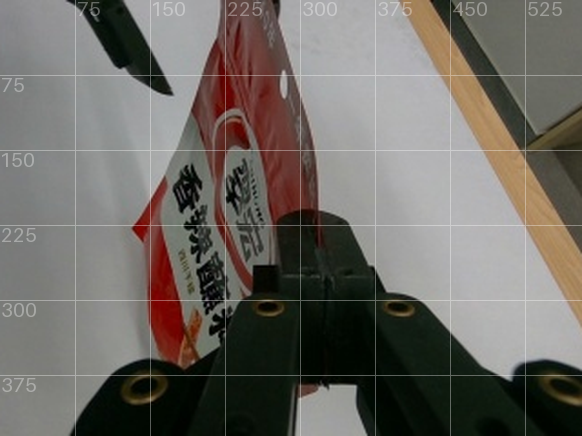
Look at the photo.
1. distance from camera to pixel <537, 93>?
1.385 m.
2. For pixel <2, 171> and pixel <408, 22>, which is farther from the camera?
Pixel <408, 22>.
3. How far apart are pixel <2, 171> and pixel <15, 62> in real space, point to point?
0.107 m.
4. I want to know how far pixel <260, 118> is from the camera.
0.139 m.
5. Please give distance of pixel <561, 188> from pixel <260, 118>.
1.619 m.
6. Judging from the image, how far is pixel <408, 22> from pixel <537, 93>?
1.119 m.
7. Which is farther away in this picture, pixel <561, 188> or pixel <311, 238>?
Pixel <561, 188>.
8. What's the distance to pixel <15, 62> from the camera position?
0.325 m.
